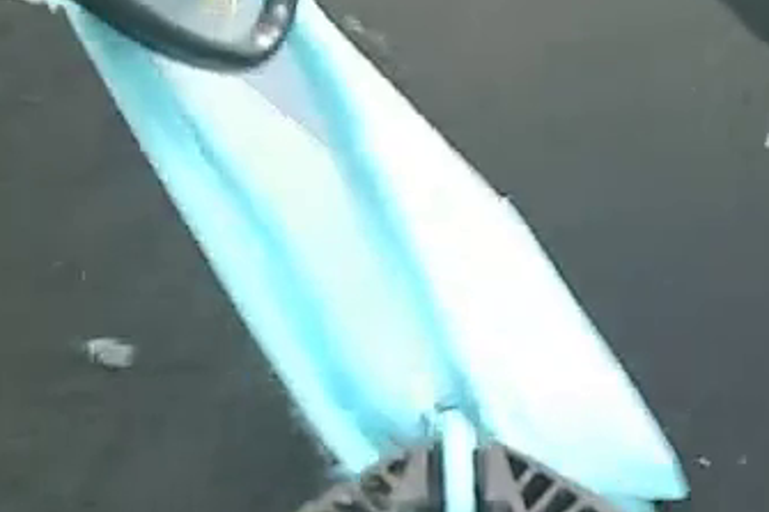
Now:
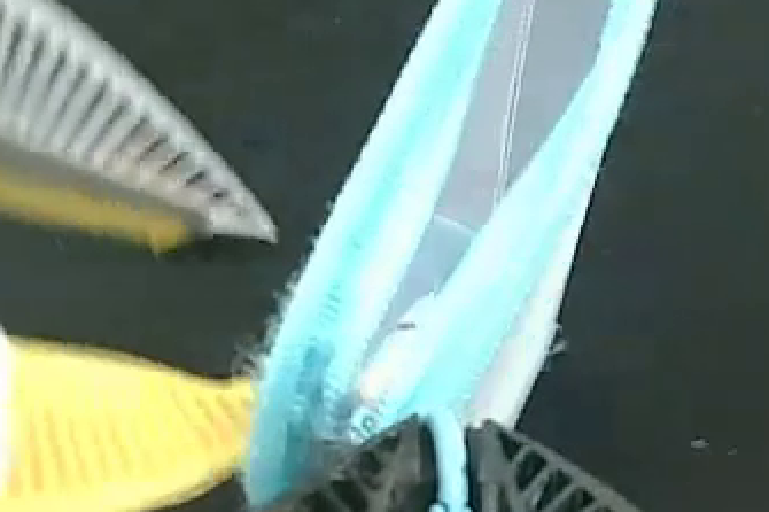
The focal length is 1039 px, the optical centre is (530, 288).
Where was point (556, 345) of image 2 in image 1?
hidden
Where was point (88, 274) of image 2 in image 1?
out of view
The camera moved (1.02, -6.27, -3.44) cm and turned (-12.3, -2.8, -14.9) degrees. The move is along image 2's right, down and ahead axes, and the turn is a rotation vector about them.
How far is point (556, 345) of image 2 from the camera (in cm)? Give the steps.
Same point in image 1: hidden, so can't triangulate
Depth by eye ≈ 37.4 cm
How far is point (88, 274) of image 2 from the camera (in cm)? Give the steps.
Same point in image 1: out of view, so can't triangulate
Depth by eye ≈ 32.7 cm
